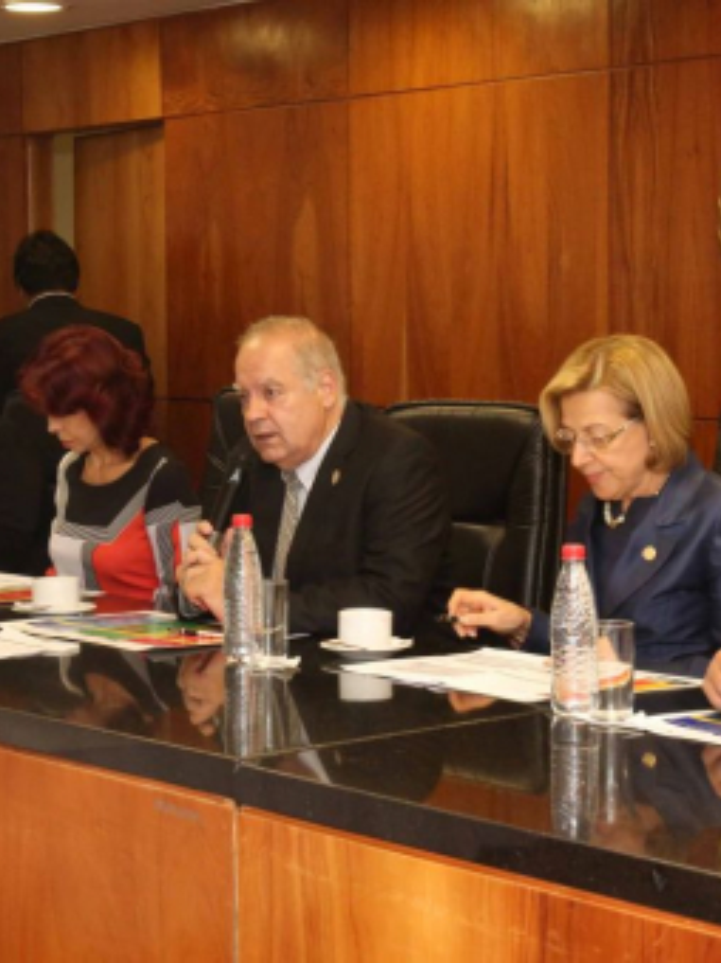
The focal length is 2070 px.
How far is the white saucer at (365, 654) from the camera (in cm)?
325.8
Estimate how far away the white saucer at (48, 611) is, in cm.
376.2
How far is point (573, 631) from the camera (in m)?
2.62
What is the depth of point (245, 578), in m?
3.12
